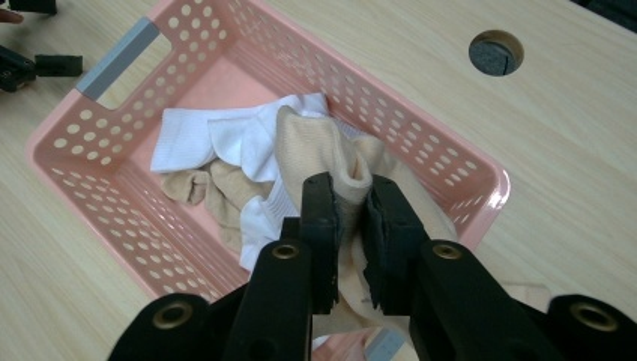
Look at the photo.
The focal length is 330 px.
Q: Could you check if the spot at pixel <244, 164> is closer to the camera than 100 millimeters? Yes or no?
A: No
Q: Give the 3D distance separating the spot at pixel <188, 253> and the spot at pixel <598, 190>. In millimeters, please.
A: 358 millimeters
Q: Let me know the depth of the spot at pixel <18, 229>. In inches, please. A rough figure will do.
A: 13 inches
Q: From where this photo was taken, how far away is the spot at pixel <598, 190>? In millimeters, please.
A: 272 millimeters
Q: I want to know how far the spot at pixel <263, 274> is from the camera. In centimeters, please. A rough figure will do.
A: 6 centimeters
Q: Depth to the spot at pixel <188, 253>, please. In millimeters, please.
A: 294 millimeters
